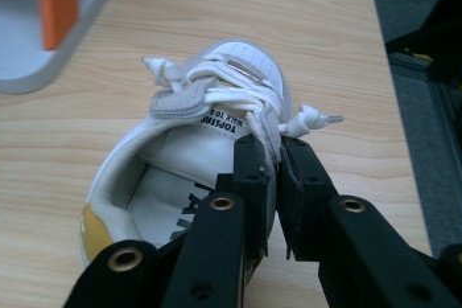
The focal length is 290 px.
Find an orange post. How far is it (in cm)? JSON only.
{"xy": [65, 8], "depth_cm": 18.8}
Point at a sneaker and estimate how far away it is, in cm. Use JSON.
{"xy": [221, 102], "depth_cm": 10.5}
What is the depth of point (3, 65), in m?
0.177
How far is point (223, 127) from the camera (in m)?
0.110
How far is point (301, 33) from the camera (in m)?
0.246
